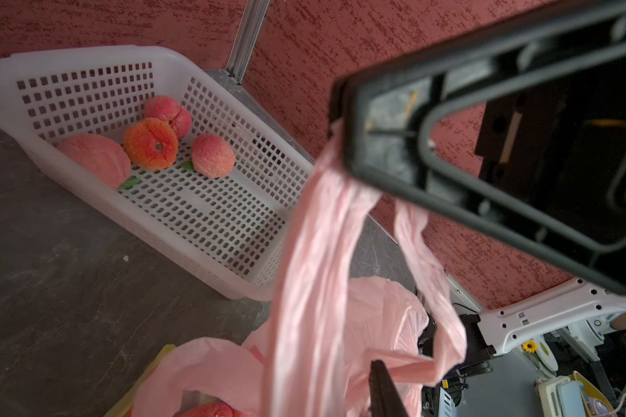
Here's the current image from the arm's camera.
Q: As the gripper's camera sees it, which way, up or down, to aim at the reddish peach at (97, 154)?
A: up
Q: Quick sanity check: is the small peach at (149, 139) closer than 20 cm to the end effector tips?
A: no
Q: What's the distance from the claw tips to the white basket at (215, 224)? (Unit: centimetres)
A: 37.9 cm
Q: Relative to the TCP, is the reddish peach at (97, 154) off to the right?
A: no
